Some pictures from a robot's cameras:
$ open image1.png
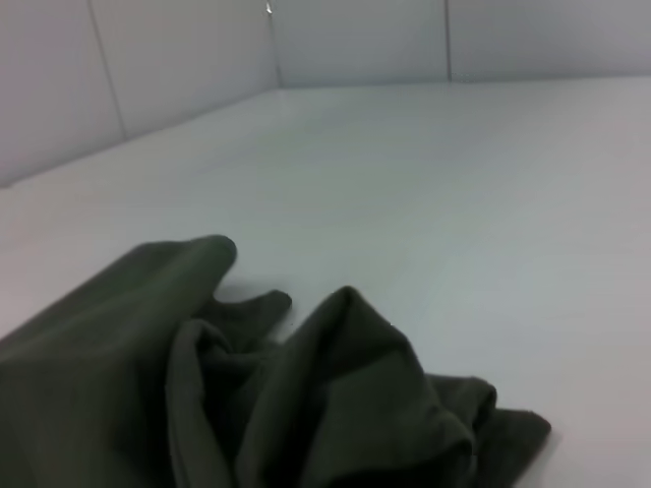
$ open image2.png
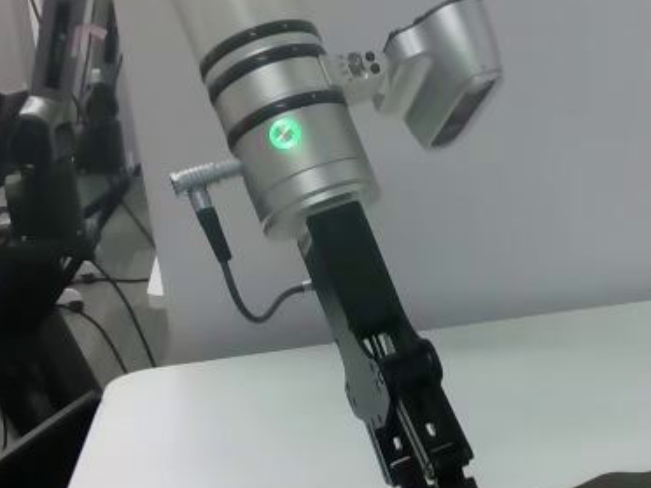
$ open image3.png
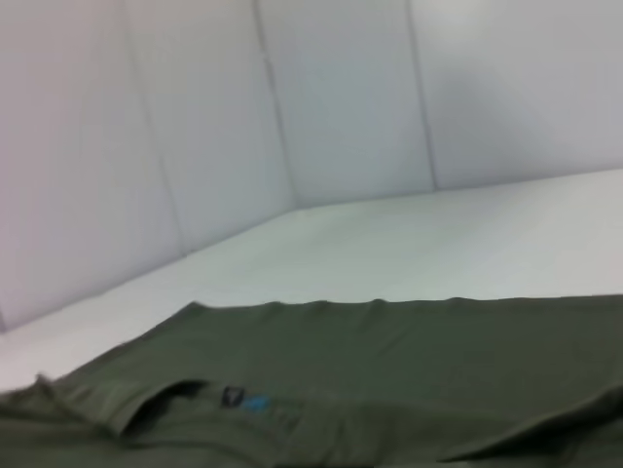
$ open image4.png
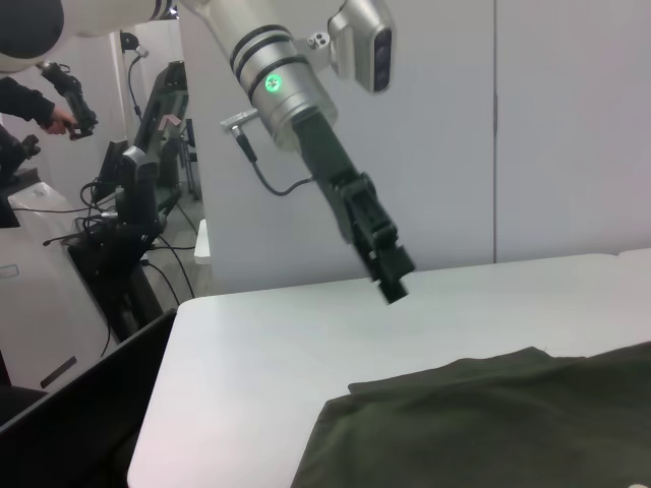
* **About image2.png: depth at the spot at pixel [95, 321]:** 182.4 centimetres
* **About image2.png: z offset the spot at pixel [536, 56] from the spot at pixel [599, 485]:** 26.8 centimetres
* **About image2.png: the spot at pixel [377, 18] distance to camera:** 77.1 centimetres
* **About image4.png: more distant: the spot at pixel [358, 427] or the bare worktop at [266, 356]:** The bare worktop at [266, 356]
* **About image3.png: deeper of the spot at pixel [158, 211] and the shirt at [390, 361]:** The spot at pixel [158, 211]
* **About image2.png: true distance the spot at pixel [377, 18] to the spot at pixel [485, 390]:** 28.3 centimetres
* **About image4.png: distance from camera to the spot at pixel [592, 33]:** 81.8 centimetres
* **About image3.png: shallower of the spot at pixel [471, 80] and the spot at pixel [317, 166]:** The spot at pixel [471, 80]
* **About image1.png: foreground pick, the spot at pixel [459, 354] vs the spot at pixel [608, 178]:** The spot at pixel [459, 354]
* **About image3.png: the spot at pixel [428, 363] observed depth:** 45.3 centimetres
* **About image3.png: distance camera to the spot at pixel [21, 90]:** 96.7 centimetres
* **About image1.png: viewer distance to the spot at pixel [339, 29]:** 113.7 centimetres
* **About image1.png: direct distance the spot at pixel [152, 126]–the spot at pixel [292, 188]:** 50.5 centimetres
